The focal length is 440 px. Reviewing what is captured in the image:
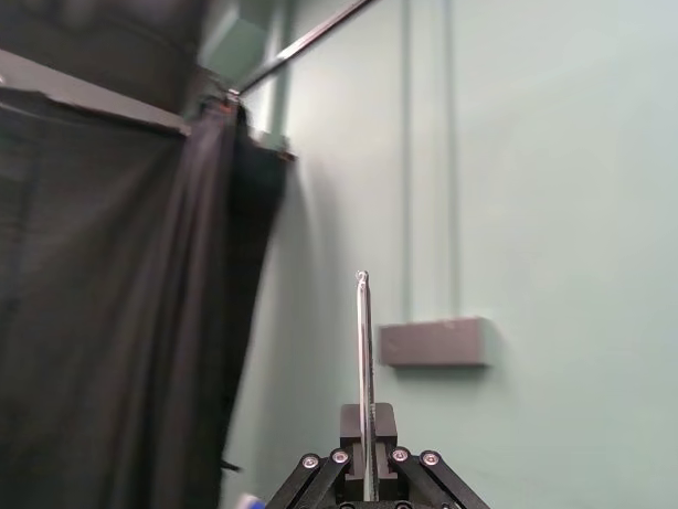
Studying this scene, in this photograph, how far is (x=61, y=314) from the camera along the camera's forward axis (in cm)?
112.9

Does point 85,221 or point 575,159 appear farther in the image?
point 85,221

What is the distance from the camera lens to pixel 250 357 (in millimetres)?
1477

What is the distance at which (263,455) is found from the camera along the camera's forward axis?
1302mm

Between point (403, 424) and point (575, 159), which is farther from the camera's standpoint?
point (403, 424)

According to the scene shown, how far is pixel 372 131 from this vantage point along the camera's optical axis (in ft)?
3.95

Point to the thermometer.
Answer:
(363, 353)

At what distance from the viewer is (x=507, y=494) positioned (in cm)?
71.6

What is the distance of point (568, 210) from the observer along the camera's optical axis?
73.5 cm

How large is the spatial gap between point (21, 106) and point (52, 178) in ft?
0.71

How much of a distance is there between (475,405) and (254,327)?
0.89m

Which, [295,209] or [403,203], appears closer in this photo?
[403,203]

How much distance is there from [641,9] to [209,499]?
1.26 m

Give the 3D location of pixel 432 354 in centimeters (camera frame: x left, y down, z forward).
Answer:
(-18.3, 19.8, 85.1)

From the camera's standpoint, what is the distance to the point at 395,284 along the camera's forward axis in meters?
1.02

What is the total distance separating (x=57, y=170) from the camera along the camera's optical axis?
1.20 m

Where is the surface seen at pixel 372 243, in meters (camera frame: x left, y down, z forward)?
(-0.086, -0.028, 1.110)

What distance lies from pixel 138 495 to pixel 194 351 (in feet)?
1.13
